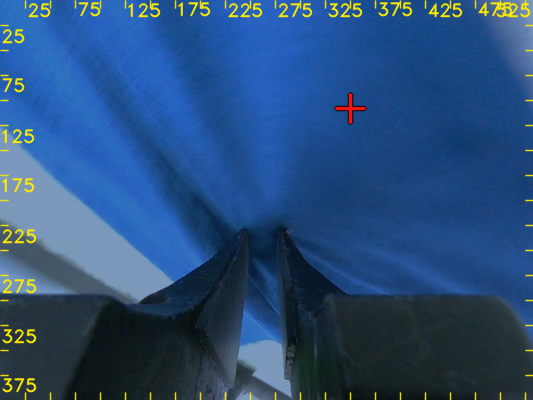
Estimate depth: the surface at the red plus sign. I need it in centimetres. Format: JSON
{"value_cm": 9.9}

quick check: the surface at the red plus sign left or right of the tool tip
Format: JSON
{"value": "right"}

